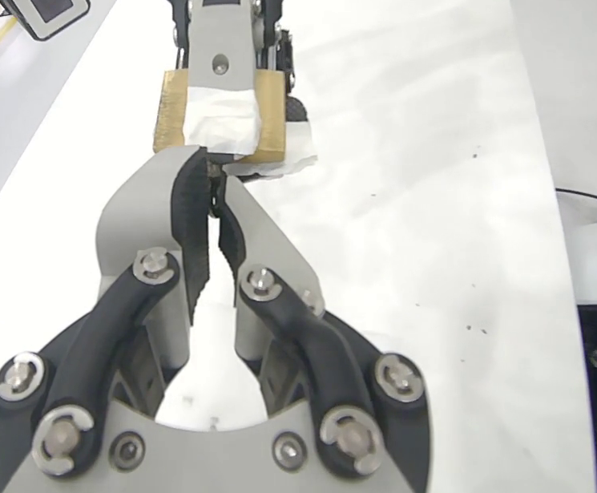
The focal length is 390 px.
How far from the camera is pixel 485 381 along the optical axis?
0.294m

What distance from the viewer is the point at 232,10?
0.106 m

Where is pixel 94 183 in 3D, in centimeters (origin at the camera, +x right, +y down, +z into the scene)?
(-23.6, -6.9, 41.0)

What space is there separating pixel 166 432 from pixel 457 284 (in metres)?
0.294

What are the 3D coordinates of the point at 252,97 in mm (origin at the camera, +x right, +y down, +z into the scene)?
(-13, -44, 110)

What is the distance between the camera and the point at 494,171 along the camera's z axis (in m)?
0.356

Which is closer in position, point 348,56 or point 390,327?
point 390,327

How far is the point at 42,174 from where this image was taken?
0.429m

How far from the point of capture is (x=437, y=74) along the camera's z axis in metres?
0.409

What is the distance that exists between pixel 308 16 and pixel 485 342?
0.421 metres

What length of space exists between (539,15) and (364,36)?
1131 mm

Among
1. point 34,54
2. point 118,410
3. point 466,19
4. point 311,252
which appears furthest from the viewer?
point 34,54

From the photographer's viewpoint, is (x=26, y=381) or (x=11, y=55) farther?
(x=11, y=55)

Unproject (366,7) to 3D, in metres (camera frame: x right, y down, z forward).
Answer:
(0.091, -0.302, 0.468)

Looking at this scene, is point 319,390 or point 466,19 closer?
point 319,390

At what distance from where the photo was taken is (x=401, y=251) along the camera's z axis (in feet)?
1.107

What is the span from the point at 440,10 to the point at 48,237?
52.7 cm

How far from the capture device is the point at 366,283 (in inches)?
12.95

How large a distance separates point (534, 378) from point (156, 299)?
0.292 m

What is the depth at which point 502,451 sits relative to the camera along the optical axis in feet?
0.907

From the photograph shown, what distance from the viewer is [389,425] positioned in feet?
0.241

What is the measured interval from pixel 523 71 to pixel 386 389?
16.86 inches

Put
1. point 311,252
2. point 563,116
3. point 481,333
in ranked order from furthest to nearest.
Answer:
point 563,116 > point 311,252 > point 481,333
